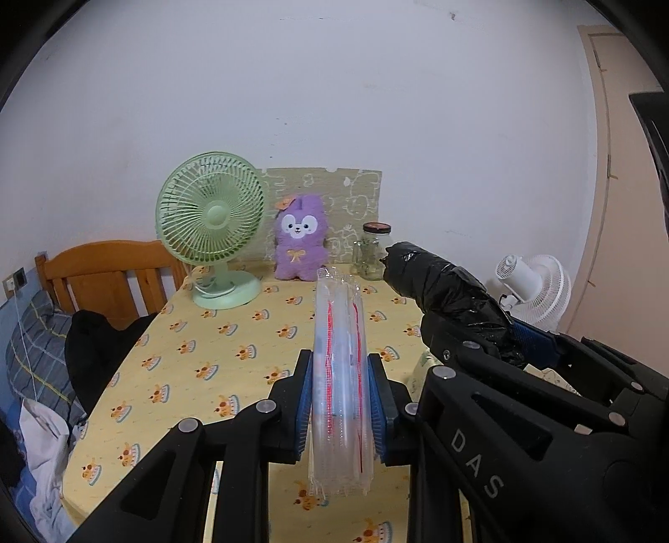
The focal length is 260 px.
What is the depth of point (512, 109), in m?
0.55
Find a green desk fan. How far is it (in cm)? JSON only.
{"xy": [210, 206], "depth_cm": 38.4}
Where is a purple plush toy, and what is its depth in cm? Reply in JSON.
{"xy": [300, 227], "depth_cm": 61.9}
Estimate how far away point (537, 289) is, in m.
0.64
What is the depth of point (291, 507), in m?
0.19
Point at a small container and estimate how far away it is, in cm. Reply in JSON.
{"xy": [370, 247], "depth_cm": 63.7}
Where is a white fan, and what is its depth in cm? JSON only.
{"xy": [537, 281], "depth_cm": 64.2}
